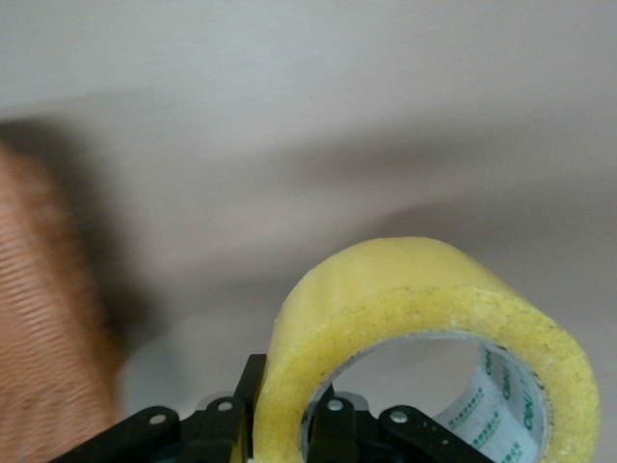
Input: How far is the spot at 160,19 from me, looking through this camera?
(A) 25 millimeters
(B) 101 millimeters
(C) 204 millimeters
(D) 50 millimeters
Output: (C) 204 millimeters
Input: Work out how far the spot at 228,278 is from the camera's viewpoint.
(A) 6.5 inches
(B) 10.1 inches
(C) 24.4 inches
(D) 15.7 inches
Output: (B) 10.1 inches
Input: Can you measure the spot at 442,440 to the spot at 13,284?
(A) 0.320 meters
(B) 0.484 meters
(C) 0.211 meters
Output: (C) 0.211 meters
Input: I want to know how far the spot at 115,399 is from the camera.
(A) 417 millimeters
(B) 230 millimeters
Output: (B) 230 millimeters
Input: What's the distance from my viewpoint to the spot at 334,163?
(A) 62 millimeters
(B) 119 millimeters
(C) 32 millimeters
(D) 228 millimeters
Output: (D) 228 millimeters
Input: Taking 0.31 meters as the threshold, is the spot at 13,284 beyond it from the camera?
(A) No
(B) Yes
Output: (A) No
